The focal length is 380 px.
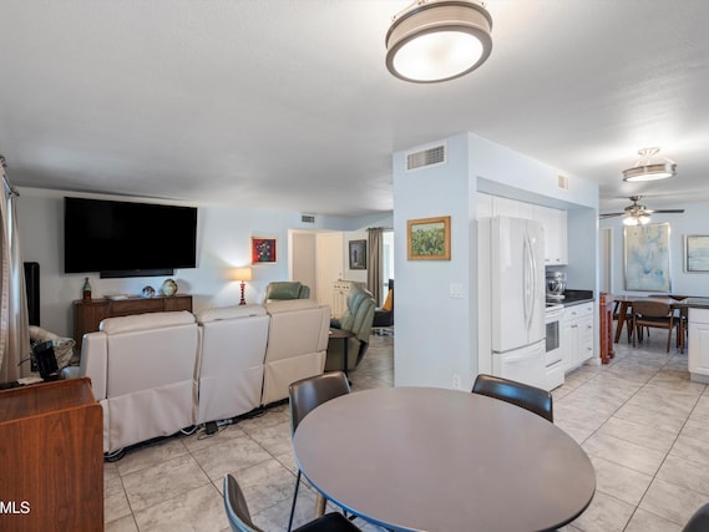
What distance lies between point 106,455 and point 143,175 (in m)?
3.13

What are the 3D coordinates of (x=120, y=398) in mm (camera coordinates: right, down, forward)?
(-1612, 908, 2511)

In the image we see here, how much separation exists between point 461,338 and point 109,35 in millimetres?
2960

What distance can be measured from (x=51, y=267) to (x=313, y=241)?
5201 mm

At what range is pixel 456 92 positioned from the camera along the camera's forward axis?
7.64 feet

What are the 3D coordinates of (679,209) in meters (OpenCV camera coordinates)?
(6.09, -1.05, 7.31)

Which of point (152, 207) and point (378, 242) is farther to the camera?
point (378, 242)

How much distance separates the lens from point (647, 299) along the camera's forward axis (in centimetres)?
583

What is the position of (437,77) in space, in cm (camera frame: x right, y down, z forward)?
(34, -77, 156)

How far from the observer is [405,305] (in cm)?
354

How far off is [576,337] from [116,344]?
15.6ft

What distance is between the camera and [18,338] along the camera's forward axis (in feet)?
10.2

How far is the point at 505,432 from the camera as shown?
1501 mm

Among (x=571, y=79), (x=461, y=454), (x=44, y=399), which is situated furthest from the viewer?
(x=571, y=79)

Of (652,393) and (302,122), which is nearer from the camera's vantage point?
(302,122)

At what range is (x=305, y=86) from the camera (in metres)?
2.20

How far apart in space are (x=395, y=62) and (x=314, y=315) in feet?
7.84

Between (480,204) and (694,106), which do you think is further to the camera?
(480,204)

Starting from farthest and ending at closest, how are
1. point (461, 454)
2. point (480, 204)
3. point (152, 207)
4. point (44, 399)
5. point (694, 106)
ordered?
point (152, 207)
point (480, 204)
point (694, 106)
point (44, 399)
point (461, 454)

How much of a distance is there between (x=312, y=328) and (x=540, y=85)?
2.52m

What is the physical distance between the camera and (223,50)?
1.80 metres

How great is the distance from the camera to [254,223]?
280 inches

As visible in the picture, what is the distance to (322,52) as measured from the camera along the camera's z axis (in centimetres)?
184
